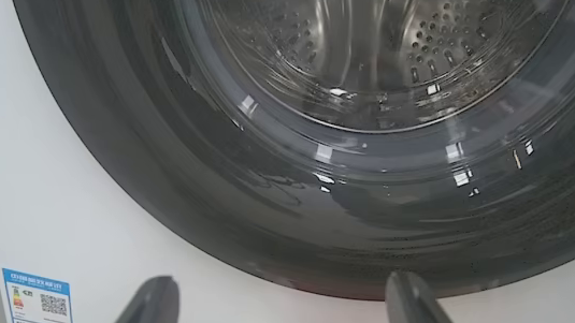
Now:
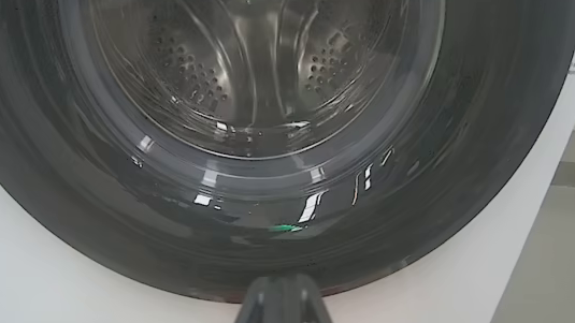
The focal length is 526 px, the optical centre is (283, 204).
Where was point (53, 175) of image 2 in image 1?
[126, 118]
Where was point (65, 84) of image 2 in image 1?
[154, 13]
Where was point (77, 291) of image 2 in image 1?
[131, 248]
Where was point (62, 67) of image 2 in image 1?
out of view
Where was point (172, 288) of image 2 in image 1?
[238, 264]
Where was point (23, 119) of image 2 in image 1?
[101, 48]
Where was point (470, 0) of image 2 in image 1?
out of view
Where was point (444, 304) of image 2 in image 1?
out of view
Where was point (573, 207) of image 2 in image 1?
out of view
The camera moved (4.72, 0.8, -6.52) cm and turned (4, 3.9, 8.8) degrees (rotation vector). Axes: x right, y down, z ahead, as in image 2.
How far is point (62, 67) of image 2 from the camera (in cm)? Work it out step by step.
Match in image 1: out of view, so can't triangulate
Depth by eye ≈ 41.7 cm
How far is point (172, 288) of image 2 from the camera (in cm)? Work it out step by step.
Match in image 1: (238, 264)
Lens distortion: small
With the camera's turn undone = (238, 264) rotated by (-4, -3.9, -8.8) degrees = (214, 311)
Parallax in x = 214 - 172 = 42 px
Pixels from centre = 214 - 283 = -69 px
Depth = (focal length * move right - pixels from centre * move ahead) / parallax = (526 * 4.72 - (-69) * (-6.52)) / 42 = (2482.72 - 449.88) / 42 = 2032.84 / 42 = 48.4 cm
